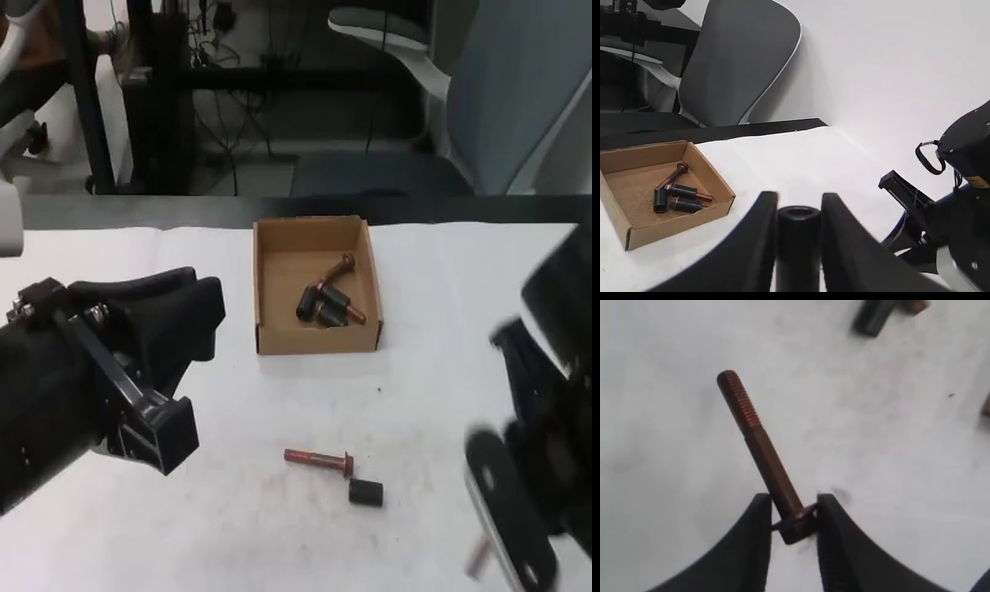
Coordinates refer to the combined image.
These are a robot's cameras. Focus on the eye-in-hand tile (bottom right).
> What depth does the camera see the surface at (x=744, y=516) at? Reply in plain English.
The depth of the surface at (x=744, y=516) is 9.6 centimeters.
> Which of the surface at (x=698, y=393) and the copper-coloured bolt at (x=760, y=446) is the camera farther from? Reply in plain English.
Comparing the surface at (x=698, y=393) with the copper-coloured bolt at (x=760, y=446), the object at greater depth is the surface at (x=698, y=393).
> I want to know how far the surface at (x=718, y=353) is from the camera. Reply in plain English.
The camera depth at the surface at (x=718, y=353) is 19.4 centimeters.
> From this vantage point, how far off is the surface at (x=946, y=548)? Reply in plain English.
The camera depth at the surface at (x=946, y=548) is 38.2 centimeters.
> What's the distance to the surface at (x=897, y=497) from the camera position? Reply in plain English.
The surface at (x=897, y=497) has a depth from the camera of 31.0 centimeters.
